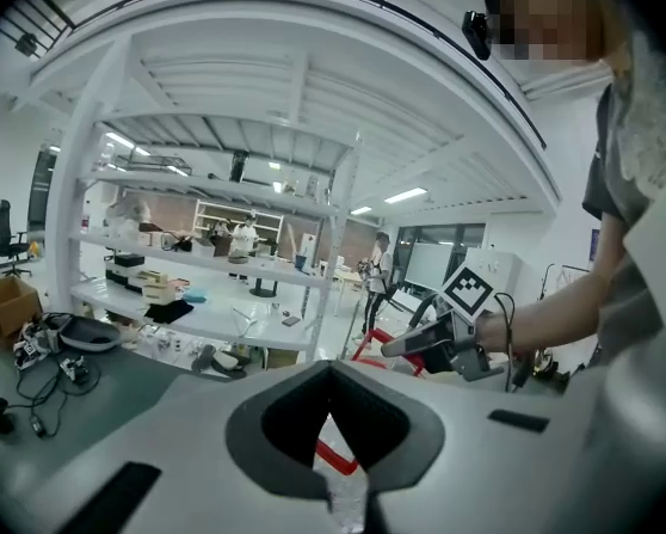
1. does pixel column 394, row 240 exceed 2000 mm in distance from the camera
Answer yes or no.
Yes
2. Would you say pixel column 203, row 140 lies more than 490 mm from where the camera is? Answer yes or no.
Yes
3. What's the depth of pixel column 172, row 177 in this frame, in mm? Tell me briefly.
It's roughly 701 mm from the lens.
4. How far are pixel column 290, row 141 and pixel column 446, row 234 from each other, in mm? Tell me briefly.
I get 4356 mm.
